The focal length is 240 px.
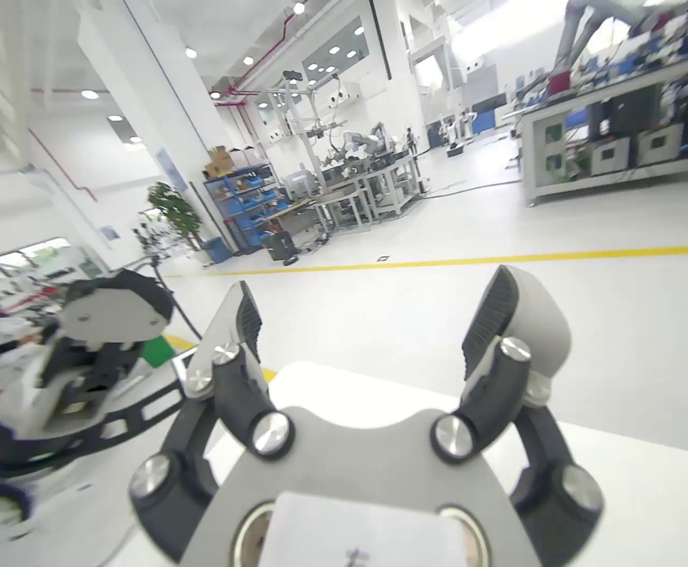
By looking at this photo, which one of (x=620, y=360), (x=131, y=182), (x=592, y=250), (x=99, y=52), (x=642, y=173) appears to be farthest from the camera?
(x=131, y=182)

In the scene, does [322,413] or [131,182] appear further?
[131,182]

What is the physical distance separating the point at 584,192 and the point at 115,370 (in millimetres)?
3516

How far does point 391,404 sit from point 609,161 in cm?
308.1

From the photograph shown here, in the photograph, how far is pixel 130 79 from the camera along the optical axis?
11.232ft

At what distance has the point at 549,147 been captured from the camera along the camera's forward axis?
2.413 metres

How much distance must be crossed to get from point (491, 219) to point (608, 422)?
7.184 feet

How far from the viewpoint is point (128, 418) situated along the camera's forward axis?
0.778ft

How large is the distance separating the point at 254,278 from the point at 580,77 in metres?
4.463

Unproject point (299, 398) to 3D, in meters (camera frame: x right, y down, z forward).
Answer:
(-0.148, 0.303, 0.544)

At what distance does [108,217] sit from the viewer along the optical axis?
5.312 meters

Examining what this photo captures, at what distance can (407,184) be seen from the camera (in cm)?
442.3

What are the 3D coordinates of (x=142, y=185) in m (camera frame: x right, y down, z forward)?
(-5.329, -1.920, 5.762)

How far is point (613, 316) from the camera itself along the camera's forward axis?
3.991ft

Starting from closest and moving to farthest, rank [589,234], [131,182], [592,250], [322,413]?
[322,413] → [592,250] → [589,234] → [131,182]

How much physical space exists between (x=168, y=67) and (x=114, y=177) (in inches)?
127.05

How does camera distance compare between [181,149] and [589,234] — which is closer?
[589,234]

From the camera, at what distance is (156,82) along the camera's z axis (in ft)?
12.024

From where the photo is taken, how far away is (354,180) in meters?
3.946

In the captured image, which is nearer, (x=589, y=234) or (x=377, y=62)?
(x=589, y=234)

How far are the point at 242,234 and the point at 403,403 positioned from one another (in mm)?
4907

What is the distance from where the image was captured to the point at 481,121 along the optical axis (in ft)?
20.184

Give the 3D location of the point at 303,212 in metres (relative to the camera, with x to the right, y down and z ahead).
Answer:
(-1.155, -1.011, 4.572)
